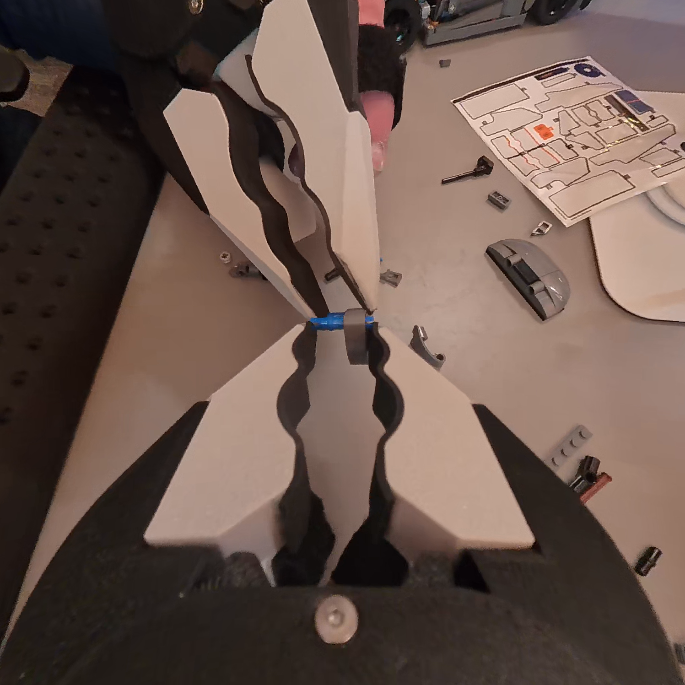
Less than 100 millimeters between the lens and the spot at [451, 360]? (yes/no)
no
please estimate depth for the pale grey bench at [614, 400]
(in millimeters) A rough figure will do.
roughly 222 millimeters
Note to self: check how much farther the spot at [591, 502] is from the camera than the spot at [504, 545]. (in millimeters) A rough figure will do.
roughly 137 millimeters
From the camera's point of view, how much farther is the spot at [181, 248] than the spot at [256, 419] in millimeters? A rough figure will do.
roughly 184 millimeters
What is the distance between the camera and the spot at [15, 596] in millimeters? A rough figure will do.
roughly 175 millimeters
How far does the spot at [398, 71] lie from the point of view of this shot in millimeters? A rough figure will do.
roughly 149 millimeters
I want to know how far the pale grey bench at [614, 400] is from the spot at [504, 545]. (in millimeters) A rough figure will do.
roughly 212 millimeters
